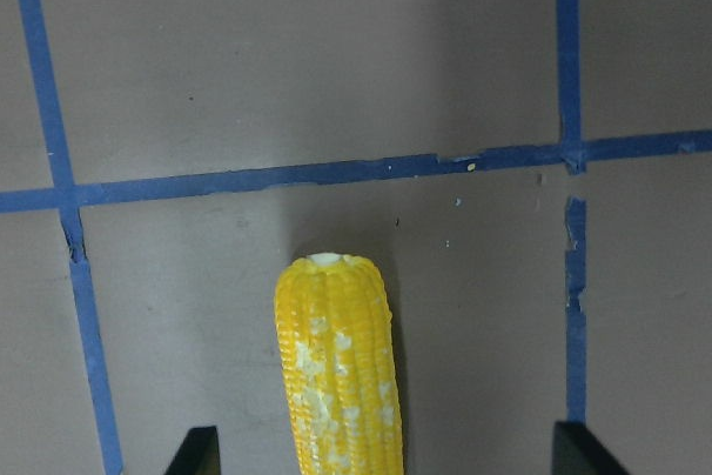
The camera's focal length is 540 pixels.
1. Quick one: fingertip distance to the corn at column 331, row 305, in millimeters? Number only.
70
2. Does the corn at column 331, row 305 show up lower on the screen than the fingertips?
no
